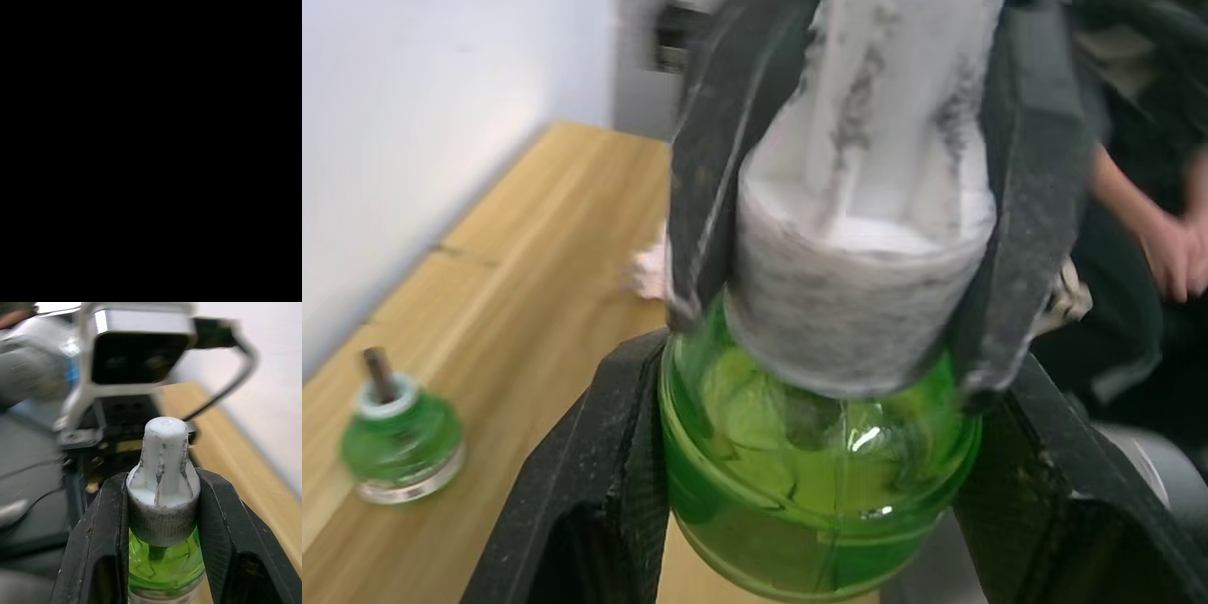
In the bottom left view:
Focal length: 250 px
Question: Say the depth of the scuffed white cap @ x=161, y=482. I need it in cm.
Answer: 7.7

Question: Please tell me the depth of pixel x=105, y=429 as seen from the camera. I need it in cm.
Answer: 12.5

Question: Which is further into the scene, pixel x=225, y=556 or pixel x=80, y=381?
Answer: pixel x=80, y=381

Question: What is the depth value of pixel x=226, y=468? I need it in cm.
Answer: 37.6

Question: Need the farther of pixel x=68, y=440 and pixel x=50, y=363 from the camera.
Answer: pixel x=50, y=363

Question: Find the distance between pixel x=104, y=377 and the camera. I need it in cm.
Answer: 11.8

